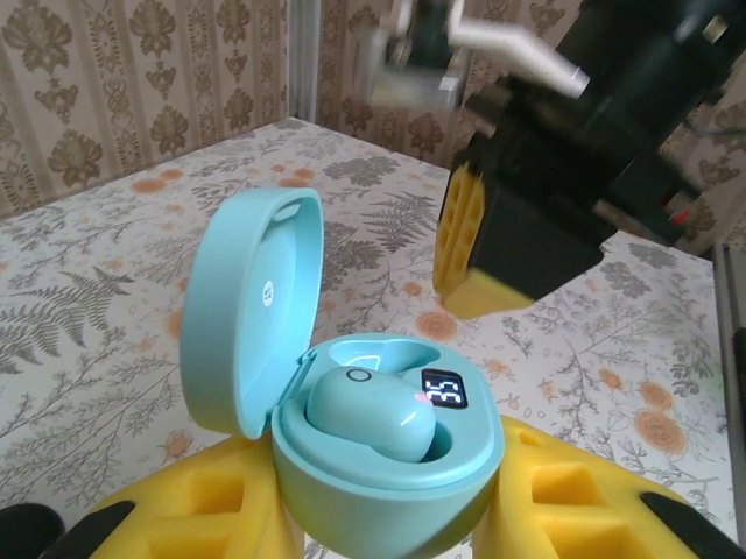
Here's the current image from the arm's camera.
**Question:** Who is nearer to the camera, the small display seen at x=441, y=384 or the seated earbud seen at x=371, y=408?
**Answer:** The seated earbud.

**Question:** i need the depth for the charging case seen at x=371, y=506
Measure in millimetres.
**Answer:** Approx. 61 mm.

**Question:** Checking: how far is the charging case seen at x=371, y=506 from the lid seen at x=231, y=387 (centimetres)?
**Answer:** Approx. 2.5 cm.

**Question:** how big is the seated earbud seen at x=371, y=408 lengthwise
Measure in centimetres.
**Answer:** Approx. 2.0 cm.

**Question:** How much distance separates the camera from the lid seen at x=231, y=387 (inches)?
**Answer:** Approx. 2.2 in.

